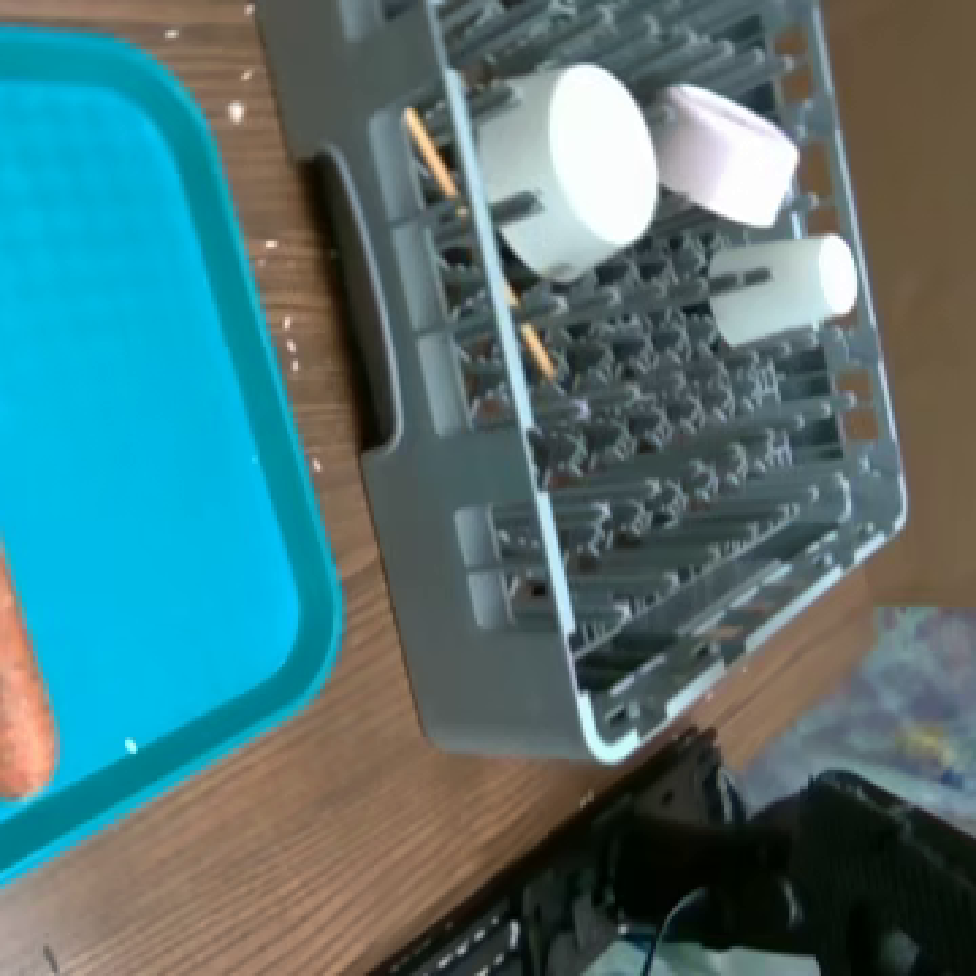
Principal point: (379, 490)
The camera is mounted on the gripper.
Input: camera frame (x right, y down, z forward): where is the carrot relative to the fingertip point, in inches?
Output: -5.0, 1.8, 8.2
